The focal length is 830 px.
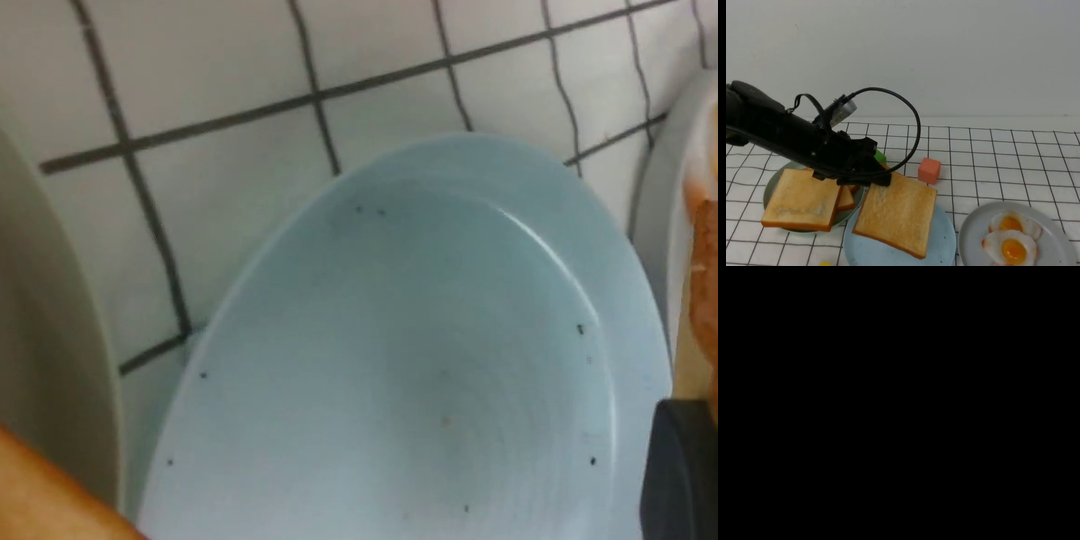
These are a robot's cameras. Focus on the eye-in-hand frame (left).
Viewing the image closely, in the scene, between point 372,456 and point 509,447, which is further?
point 509,447

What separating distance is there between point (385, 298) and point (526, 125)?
7.7 centimetres

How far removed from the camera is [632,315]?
25.7 cm

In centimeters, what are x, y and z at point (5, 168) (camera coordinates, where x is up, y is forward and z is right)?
(1.5, 12.9, -5.3)

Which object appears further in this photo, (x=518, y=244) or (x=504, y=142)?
(x=518, y=244)

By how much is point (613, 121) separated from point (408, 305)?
115 mm

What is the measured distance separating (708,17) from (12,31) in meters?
0.267

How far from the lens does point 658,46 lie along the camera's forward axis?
0.966ft

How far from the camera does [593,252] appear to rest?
0.247 metres

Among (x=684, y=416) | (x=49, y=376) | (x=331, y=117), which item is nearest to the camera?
(x=684, y=416)

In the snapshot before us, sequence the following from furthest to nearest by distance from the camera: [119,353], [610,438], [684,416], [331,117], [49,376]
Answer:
[610,438] > [331,117] > [119,353] > [49,376] > [684,416]

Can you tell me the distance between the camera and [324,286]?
190 millimetres

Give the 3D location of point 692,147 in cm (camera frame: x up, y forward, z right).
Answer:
(4.3, 28.7, 11.8)

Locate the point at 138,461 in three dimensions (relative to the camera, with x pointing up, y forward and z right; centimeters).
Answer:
(-3.7, 16.5, -4.2)

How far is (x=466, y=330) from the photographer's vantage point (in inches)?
8.86

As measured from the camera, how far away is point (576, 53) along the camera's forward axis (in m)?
0.261

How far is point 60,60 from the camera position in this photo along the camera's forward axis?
15.4 centimetres

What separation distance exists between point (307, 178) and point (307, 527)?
0.256ft

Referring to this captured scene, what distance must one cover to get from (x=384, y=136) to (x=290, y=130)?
0.095 ft

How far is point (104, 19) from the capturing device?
159mm

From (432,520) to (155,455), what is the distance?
0.085 m

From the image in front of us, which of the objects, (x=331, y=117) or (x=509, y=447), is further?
(x=509, y=447)

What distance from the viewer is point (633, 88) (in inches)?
11.15
